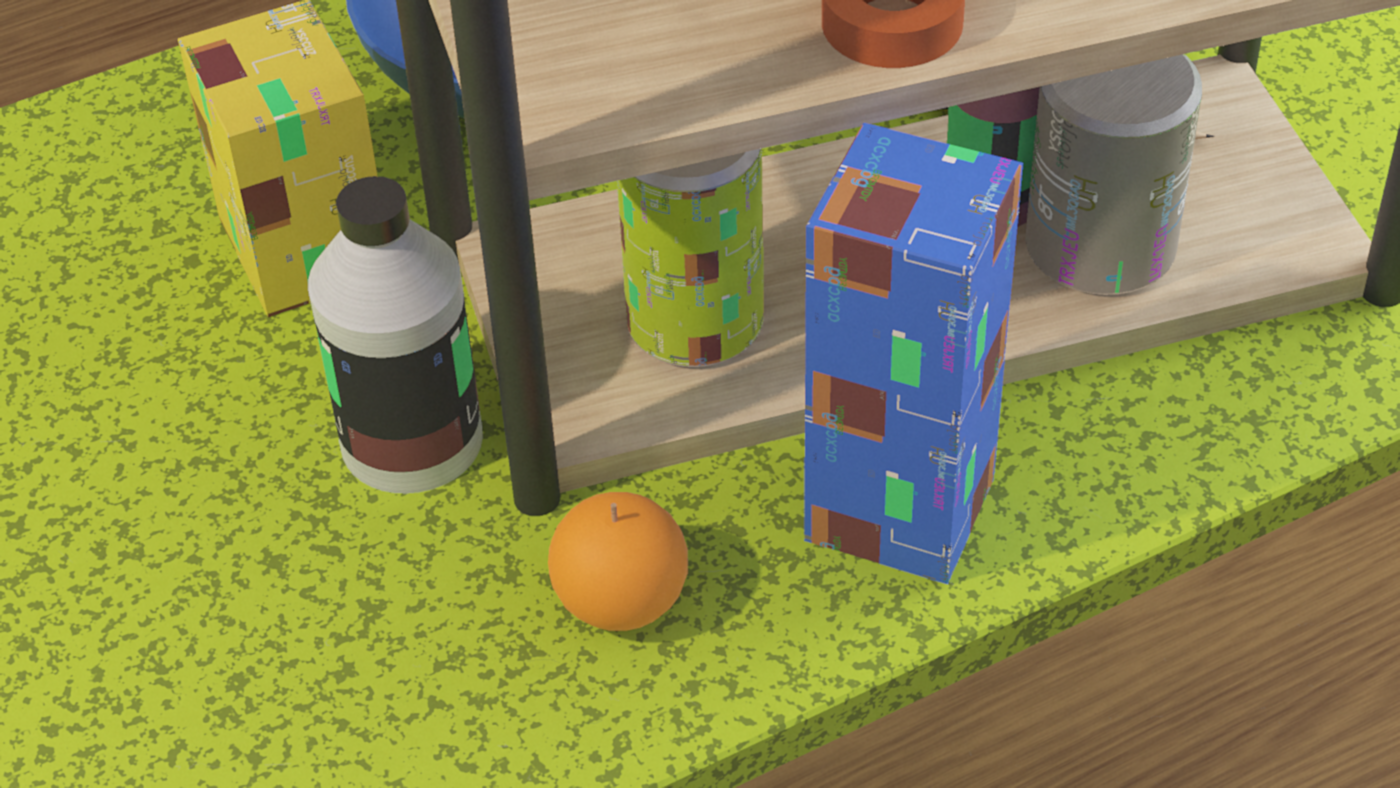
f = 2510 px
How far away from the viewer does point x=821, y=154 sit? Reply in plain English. The camera is 129.0cm from point x=821, y=154.
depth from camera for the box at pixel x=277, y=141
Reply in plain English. The camera is 117.1cm from the box at pixel x=277, y=141.
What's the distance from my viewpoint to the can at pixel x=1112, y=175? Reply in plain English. Maybe 115.5cm.
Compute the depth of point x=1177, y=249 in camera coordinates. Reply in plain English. Estimated at 123.7cm.
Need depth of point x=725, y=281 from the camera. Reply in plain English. 115.0cm from the camera.
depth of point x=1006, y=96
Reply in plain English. About 118.6cm.
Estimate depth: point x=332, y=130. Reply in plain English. Its depth is about 118.1cm.
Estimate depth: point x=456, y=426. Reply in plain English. I'd estimate 115.1cm.
